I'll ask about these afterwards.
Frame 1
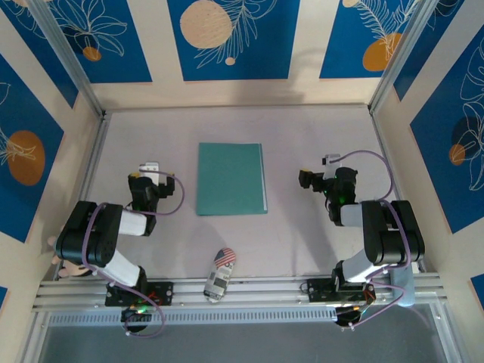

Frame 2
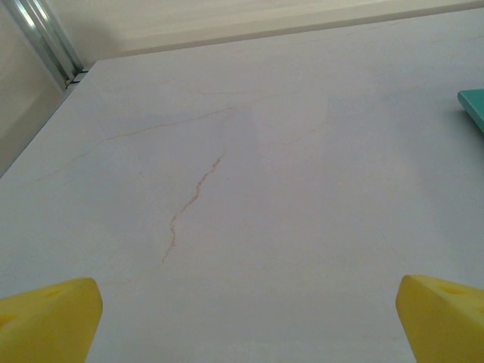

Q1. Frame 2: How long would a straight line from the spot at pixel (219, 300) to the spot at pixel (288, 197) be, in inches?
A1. Roughly 3.2 in

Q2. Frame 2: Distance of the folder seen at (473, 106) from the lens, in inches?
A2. Roughly 8.2 in

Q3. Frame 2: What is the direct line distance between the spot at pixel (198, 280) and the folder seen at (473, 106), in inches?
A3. Roughly 8.7 in

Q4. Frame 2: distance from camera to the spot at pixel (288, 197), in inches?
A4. Roughly 7.9 in

